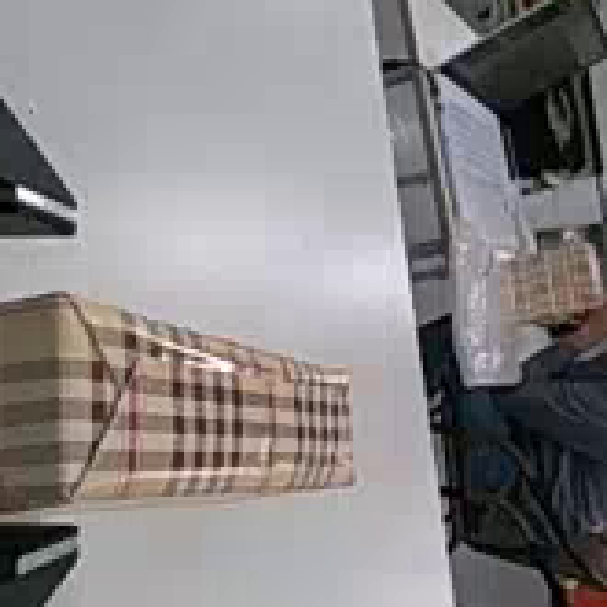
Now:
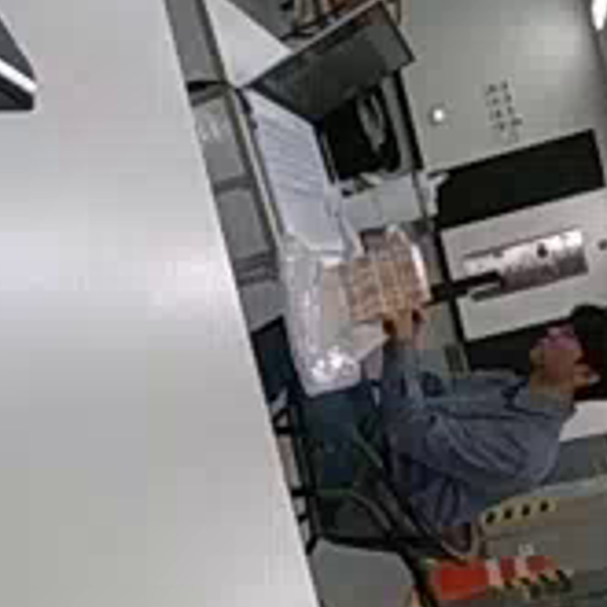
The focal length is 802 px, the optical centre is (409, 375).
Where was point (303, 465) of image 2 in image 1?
[453, 465]
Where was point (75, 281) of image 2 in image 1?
[244, 207]
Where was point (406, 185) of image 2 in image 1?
[588, 187]
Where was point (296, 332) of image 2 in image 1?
[460, 322]
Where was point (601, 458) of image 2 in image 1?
out of view
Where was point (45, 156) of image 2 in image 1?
[230, 80]
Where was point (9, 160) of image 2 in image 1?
[194, 76]
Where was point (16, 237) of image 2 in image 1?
[191, 151]
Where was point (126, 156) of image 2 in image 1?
[310, 97]
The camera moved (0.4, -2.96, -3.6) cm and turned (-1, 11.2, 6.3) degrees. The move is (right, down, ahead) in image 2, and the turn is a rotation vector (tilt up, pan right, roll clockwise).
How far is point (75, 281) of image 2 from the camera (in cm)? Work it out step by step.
In image 1: (244, 207)
Lens distortion: small
Without the rotation = (244, 207) rotated by (1, -11.2, -6.3) degrees = (51, 210)
Shift in y = 210 − 281 = -71 px
Pixels from centre = 210 − 375 = -165 px
Depth = (focal length × move down − pixels from centre × move ahead) ÷ shift = (802 × (-2.96) − (-165) × (-3.6)) ÷ (-71) = (-2373.92 − 594) ÷ (-71) = -2967.92 ÷ (-71) = 41.8 cm
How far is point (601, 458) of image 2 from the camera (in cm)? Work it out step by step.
In image 1: out of view, so can't triangulate
Estimated depth ≈ 1009.1 cm
